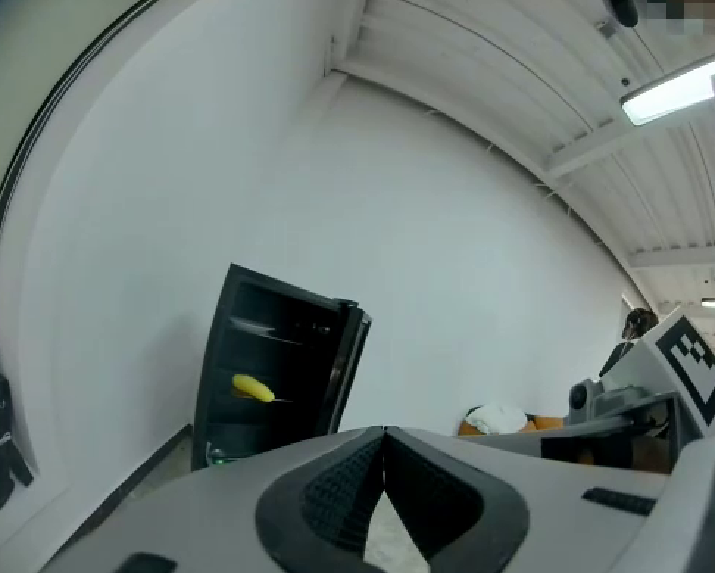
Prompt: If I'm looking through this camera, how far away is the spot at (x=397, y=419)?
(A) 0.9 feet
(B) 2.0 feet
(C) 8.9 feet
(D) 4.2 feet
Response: D

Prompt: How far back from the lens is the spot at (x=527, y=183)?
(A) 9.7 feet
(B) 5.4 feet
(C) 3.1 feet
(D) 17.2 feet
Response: B

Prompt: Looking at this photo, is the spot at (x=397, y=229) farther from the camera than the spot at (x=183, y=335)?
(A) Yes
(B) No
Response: A

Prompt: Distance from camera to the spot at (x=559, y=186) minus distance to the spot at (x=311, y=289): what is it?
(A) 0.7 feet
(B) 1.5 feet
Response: A

